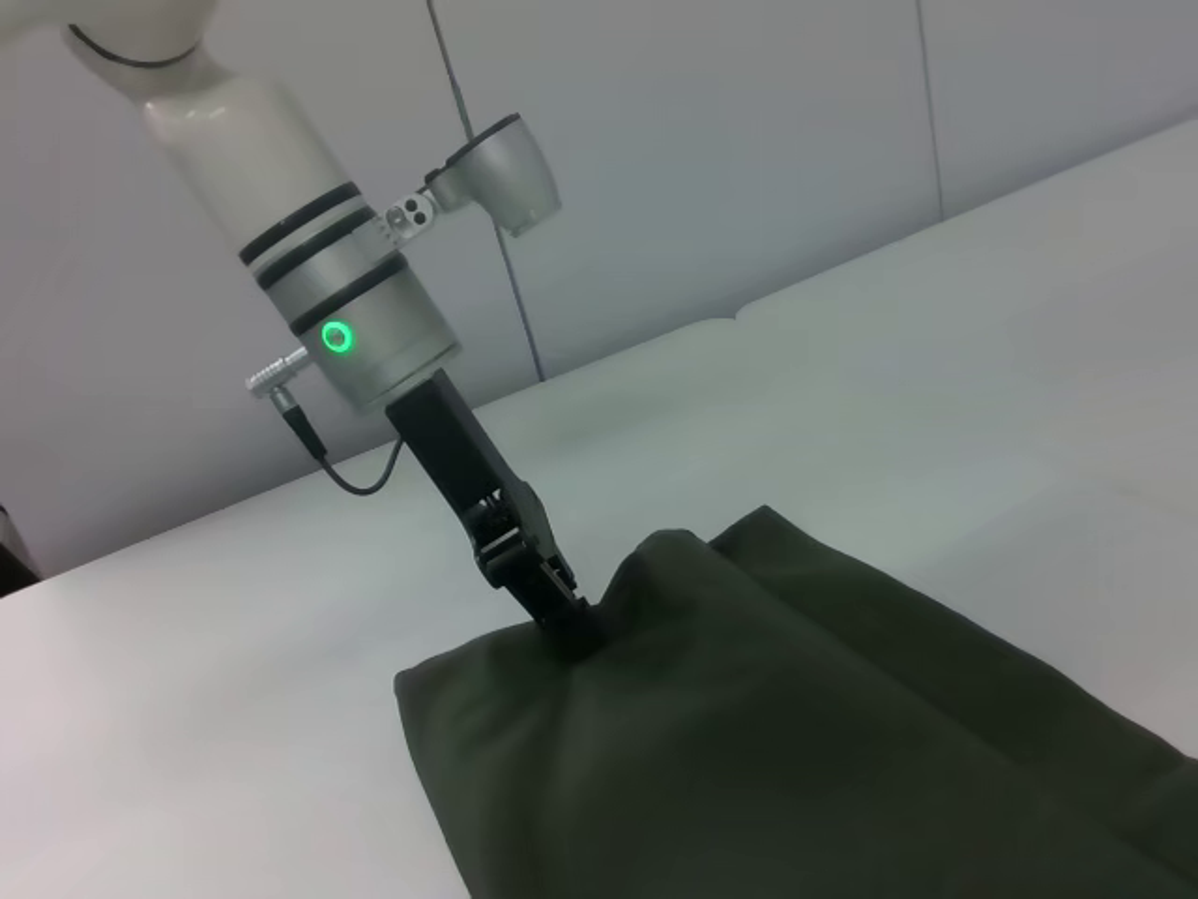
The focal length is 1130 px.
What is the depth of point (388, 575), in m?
0.669
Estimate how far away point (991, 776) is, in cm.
41.2
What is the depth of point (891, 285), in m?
0.878
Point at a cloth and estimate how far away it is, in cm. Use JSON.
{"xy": [788, 729], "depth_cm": 45.9}
